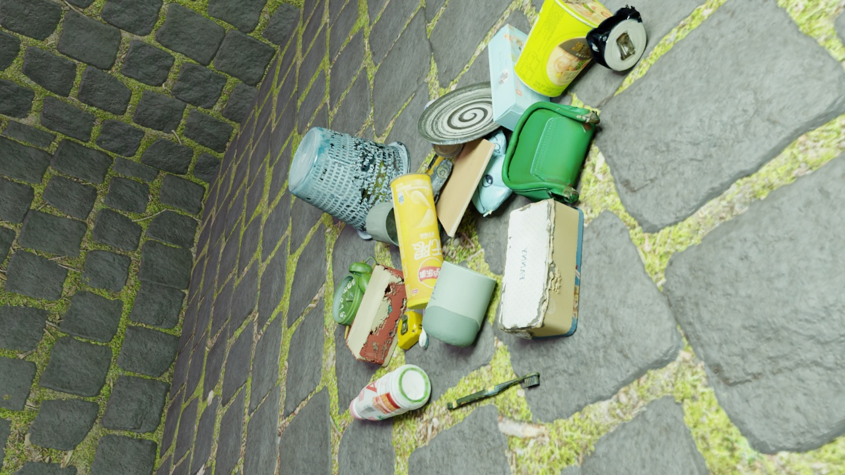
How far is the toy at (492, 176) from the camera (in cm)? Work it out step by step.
Edges: (505, 134), (483, 216)
Real size parallel to the image plane ≈ 13.0 cm
Apparent size = √((505 - 483)² + (216 - 134)²) = 85 px
Focal length ≈ 610 px
Distance = focal length · real size / apparent size = 610 · 13.0 / 85 = 93.3 cm
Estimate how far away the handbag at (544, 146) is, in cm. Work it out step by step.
Edges: (562, 104), (535, 201)
Real size parallel to the image plane ≈ 13.3 cm
Apparent size = √((562 - 535)² + (201 - 104)²) = 101 px
Distance = focal length · real size / apparent size = 610 · 13.3 / 101 = 80.3 cm
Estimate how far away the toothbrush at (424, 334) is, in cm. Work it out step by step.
Edges: (440, 227), (421, 347)
Real size parallel to the image plane ≈ 20.5 cm
Apparent size = √((440 - 421)² + (347 - 227)²) = 121 px
Distance = focal length · real size / apparent size = 610 · 20.5 / 121 = 103.3 cm
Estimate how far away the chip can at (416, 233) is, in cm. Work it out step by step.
Edges: (405, 174), (423, 309)
Real size parallel to the image plane ≈ 21.9 cm
Apparent size = √((423 - 405)² + (309 - 174)²) = 136 px
Distance = focal length · real size / apparent size = 610 · 21.9 / 136 = 98.2 cm
